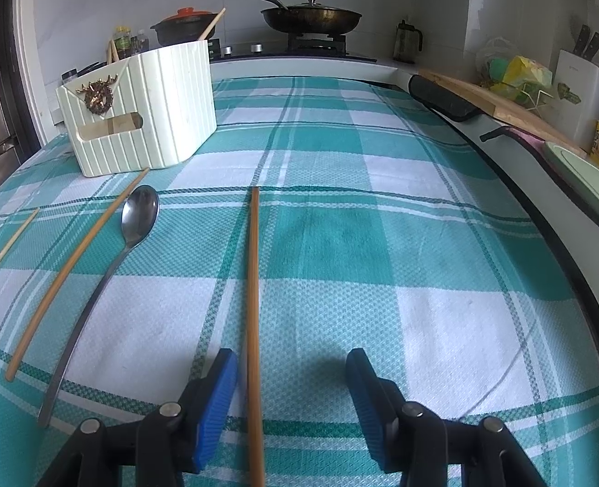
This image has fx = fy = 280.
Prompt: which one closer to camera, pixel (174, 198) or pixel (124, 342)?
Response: Pixel (124, 342).

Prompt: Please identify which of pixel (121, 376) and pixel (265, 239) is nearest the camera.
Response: Pixel (121, 376).

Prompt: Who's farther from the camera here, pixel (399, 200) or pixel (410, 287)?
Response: Pixel (399, 200).

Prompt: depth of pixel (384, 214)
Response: 20.1 cm.

